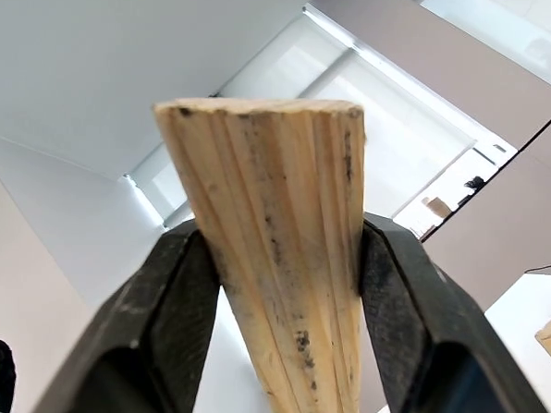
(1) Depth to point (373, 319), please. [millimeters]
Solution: 73
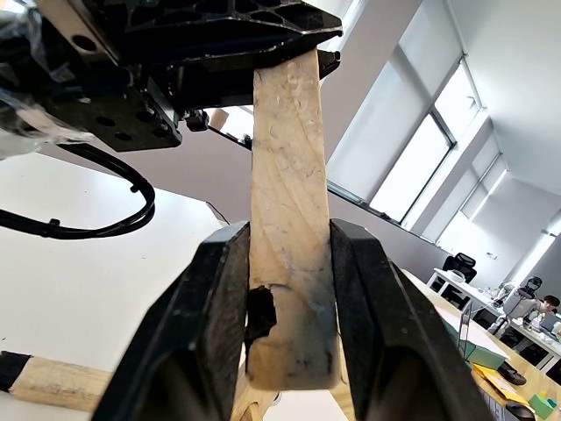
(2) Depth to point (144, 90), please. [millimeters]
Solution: 109
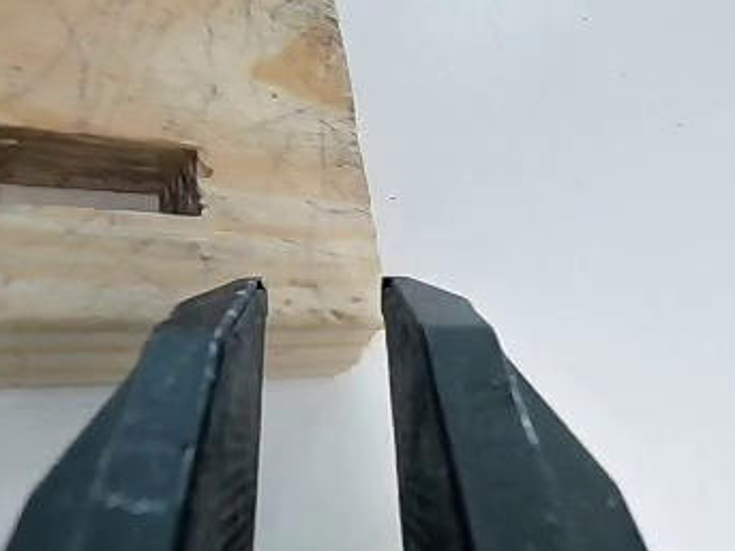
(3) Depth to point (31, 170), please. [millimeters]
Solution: 111
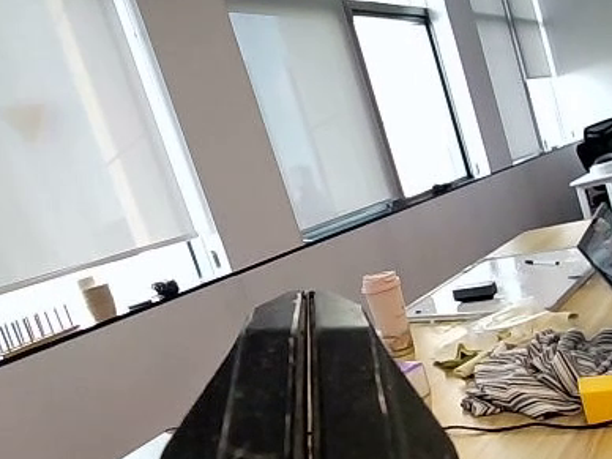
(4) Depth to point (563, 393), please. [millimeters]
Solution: 639
